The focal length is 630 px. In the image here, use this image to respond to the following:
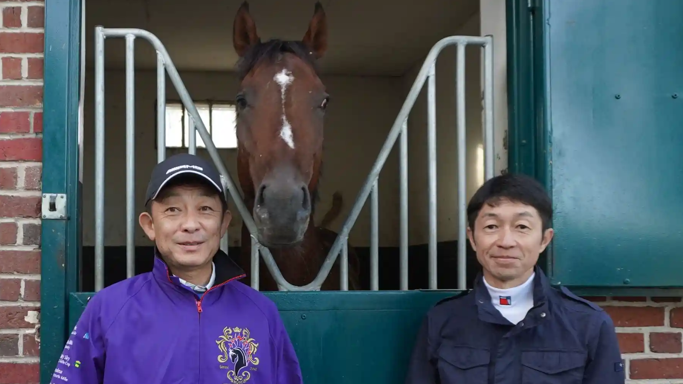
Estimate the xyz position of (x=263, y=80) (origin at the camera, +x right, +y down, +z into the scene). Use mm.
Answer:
(-303, -435, 2432)

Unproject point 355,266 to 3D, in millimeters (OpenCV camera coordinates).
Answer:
(102, 558, 4690)

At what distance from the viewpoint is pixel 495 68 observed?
8.57 ft

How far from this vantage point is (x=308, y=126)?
2.39 metres

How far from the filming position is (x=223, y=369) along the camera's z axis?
5.21 ft

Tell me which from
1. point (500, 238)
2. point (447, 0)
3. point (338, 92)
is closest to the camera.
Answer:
point (500, 238)

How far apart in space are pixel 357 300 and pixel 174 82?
1.03m

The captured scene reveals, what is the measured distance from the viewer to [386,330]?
7.36 feet

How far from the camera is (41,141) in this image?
6.87 ft

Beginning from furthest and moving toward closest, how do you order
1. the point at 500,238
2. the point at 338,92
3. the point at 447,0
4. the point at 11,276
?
the point at 338,92 > the point at 447,0 > the point at 11,276 > the point at 500,238

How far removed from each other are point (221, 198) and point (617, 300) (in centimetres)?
152

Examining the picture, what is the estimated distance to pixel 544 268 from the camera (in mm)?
2234

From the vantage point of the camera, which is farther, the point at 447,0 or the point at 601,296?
the point at 447,0

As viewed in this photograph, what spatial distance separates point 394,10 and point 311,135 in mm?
3150

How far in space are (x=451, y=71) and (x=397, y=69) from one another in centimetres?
174

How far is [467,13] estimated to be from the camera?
5290 mm

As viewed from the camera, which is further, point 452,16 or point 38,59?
point 452,16

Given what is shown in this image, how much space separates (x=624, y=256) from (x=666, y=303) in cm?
32

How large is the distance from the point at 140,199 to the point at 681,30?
647cm

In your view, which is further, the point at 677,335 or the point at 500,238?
the point at 677,335

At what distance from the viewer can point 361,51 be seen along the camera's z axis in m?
6.70

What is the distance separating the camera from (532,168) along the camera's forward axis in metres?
2.32

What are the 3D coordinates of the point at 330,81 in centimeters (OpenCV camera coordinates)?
(-14, -139, 786)
